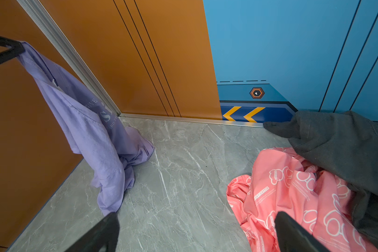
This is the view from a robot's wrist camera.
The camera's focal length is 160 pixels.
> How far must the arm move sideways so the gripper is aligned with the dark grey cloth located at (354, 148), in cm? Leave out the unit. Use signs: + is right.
31.2
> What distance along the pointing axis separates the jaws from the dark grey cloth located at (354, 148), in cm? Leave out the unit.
19.4
